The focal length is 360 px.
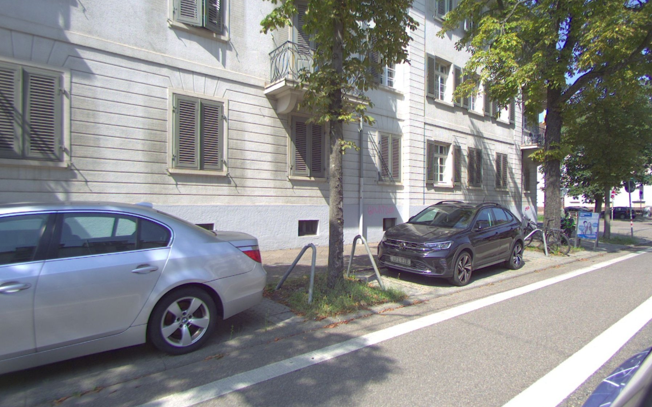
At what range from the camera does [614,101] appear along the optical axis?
1462 cm

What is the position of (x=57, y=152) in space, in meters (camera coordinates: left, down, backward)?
(5.26, -0.95, -7.05)

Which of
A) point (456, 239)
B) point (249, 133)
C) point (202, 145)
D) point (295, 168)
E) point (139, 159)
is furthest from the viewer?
point (295, 168)

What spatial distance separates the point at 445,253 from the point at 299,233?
5089 millimetres

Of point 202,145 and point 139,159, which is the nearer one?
point 139,159

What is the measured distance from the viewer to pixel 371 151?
41.0 ft

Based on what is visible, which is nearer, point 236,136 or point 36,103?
point 36,103

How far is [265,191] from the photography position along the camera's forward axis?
9938mm

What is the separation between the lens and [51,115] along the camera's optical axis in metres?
6.97

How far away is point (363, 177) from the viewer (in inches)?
473

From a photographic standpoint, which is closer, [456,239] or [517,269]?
[456,239]

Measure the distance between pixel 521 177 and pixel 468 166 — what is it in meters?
5.10

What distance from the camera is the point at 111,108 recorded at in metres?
7.65

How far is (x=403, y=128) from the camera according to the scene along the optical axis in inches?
534

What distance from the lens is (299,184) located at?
10.6m

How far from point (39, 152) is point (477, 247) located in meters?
8.63

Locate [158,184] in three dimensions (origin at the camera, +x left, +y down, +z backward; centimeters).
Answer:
(384, -42, -823)

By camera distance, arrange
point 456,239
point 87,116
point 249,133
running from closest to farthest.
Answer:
point 456,239
point 87,116
point 249,133

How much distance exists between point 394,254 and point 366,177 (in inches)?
222

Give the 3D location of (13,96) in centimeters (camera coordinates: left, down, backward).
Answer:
(576, -190, -665)

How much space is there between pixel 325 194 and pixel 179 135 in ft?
15.1

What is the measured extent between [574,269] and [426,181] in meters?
6.42

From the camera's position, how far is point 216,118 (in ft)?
29.9
